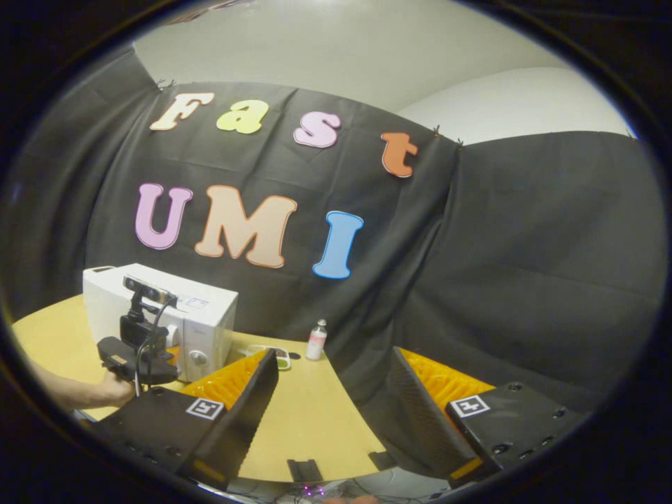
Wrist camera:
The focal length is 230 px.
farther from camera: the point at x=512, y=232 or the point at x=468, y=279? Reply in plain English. In this photo, of the point at x=512, y=232 and the point at x=468, y=279, the more distant one is the point at x=468, y=279.
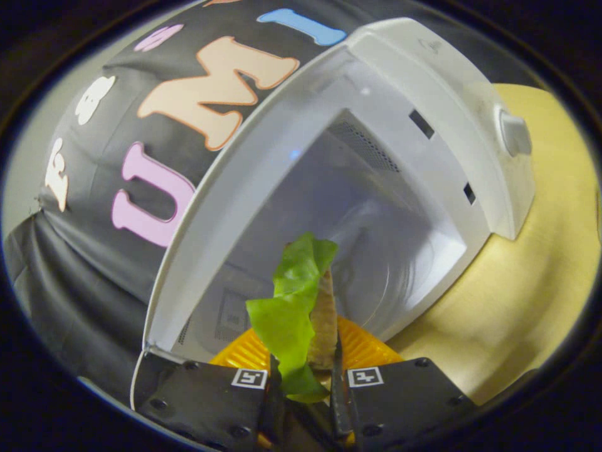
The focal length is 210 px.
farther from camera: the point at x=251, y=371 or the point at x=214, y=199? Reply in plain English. In this photo, of the point at x=251, y=371 and the point at x=214, y=199, the more distant one is the point at x=214, y=199.
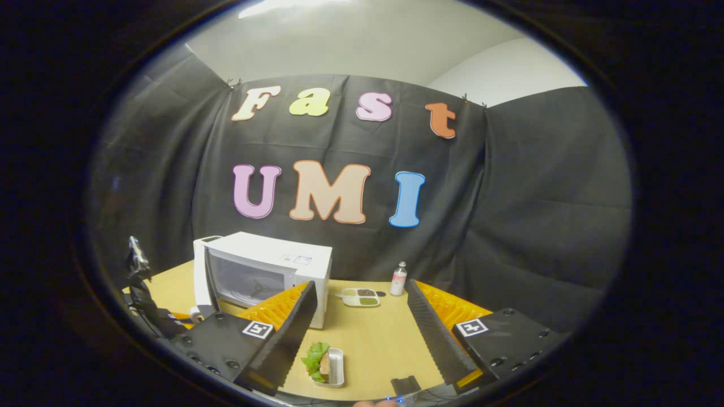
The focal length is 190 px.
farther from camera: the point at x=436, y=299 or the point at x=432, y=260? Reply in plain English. In this photo, of the point at x=436, y=299 and the point at x=432, y=260, the more distant one is the point at x=432, y=260.
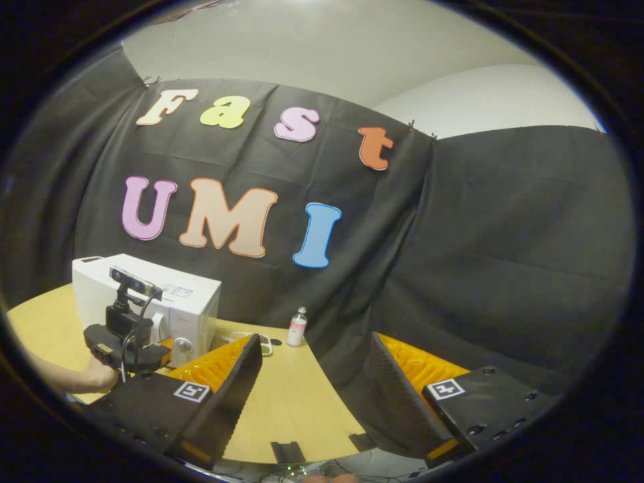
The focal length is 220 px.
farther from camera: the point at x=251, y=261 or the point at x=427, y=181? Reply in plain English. In this photo, of the point at x=251, y=261 and the point at x=427, y=181, the more distant one is the point at x=427, y=181.
